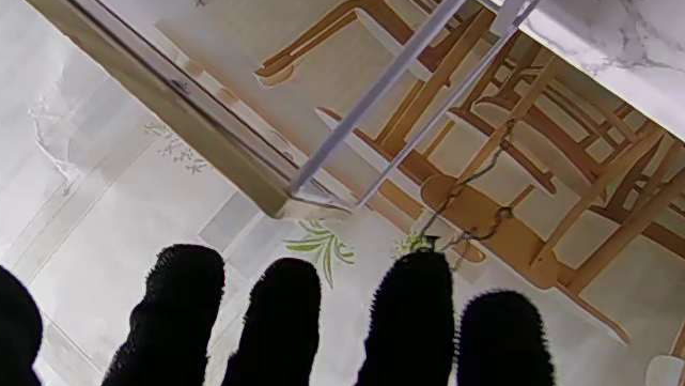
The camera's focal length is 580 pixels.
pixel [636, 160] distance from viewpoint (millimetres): 754
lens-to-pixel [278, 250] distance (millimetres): 670
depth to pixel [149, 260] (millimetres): 660
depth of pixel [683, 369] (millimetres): 703
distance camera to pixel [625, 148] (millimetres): 755
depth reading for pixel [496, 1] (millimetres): 435
